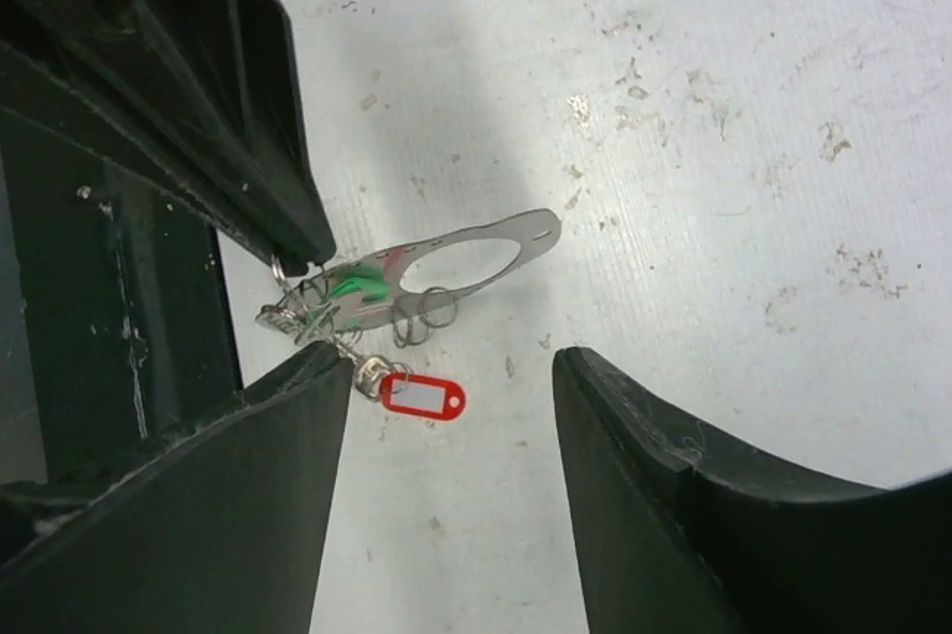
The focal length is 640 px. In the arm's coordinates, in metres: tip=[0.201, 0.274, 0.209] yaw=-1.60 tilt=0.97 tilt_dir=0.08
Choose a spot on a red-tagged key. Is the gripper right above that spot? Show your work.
Red-tagged key: at (415, 395)
Where the gripper would land: (516, 347)
Error right in the image ≈ -0.057 m
Error up in the image ≈ -0.027 m
Image right, in the arm's axes = (cos(yaw), sin(yaw)) = (cos(-1.60), sin(-1.60)) = (-0.029, -1.000)
Image up, in the arm's axes = (-sin(yaw), cos(yaw)) = (1.000, -0.029)
Move = error right × image right + error up × image up = -0.057 × (-0.029, -1.000) + (-0.027) × (1.000, -0.029) = (-0.025, 0.058) m
New position = tip + move = (0.201, 0.274) + (-0.025, 0.058) = (0.176, 0.332) m
Length of the move = √((-0.025)² + 0.058²) = 0.063 m
Lined up (within 0.02 m)? 0.063 ≥ 0.02, so no
